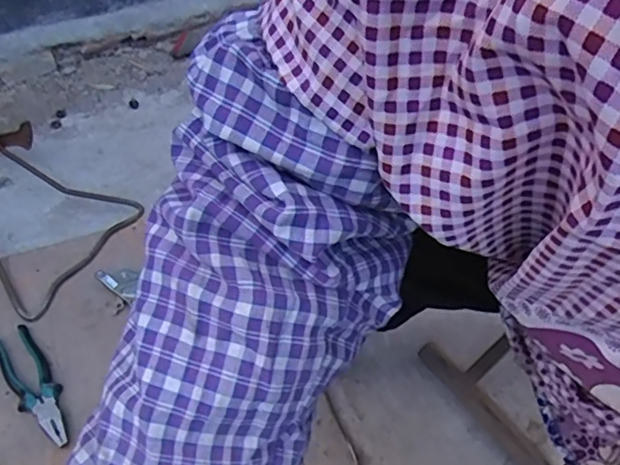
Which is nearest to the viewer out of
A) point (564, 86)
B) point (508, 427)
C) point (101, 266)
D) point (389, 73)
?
point (564, 86)

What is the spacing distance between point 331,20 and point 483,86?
71 millimetres

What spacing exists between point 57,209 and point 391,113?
906 mm

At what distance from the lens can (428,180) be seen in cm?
21.1

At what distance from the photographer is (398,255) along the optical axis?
0.31 m

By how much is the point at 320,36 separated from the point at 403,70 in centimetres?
4.3

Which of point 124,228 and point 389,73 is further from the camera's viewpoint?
point 124,228

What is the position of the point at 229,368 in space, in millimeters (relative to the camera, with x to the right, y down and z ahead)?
(-38, 64, 258)

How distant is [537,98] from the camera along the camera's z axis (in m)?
0.17

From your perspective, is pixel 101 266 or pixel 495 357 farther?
pixel 101 266

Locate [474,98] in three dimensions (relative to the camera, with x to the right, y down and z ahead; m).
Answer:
(0.051, -0.041, 0.180)

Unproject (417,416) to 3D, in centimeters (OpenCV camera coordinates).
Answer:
(15.0, 25.7, 78.1)

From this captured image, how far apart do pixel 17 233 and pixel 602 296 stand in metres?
0.93

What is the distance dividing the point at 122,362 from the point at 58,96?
1.04m

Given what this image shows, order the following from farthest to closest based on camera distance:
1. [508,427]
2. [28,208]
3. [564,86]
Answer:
1. [28,208]
2. [508,427]
3. [564,86]

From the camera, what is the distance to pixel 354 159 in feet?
0.78

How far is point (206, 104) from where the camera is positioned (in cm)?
24.8

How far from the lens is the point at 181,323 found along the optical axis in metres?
0.26

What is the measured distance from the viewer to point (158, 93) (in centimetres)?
118.8

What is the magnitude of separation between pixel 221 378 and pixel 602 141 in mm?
184

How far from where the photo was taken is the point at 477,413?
77.4 cm

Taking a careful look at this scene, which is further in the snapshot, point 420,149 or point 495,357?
point 495,357

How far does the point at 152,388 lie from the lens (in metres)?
0.25
